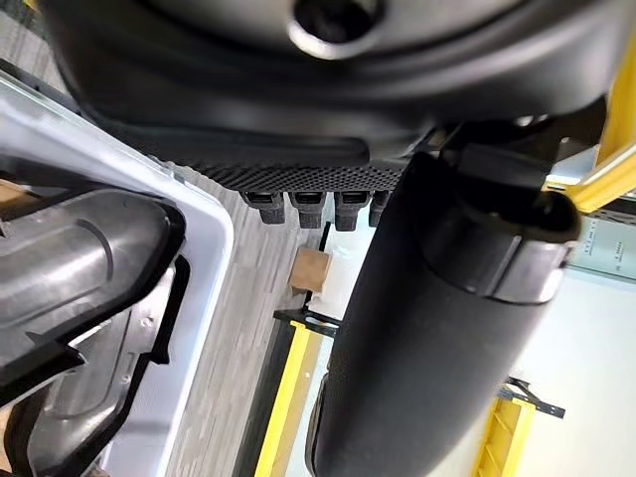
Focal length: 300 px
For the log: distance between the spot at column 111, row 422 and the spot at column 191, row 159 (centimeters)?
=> around 47.8 centimeters
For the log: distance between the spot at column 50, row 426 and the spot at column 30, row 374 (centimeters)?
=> around 11.5 centimeters
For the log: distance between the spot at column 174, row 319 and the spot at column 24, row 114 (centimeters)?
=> around 29.9 centimeters
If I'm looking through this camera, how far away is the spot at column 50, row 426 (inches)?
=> around 12.4 inches
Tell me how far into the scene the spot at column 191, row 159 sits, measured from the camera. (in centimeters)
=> around 6.4 centimeters
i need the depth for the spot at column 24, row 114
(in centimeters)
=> around 18.7 centimeters
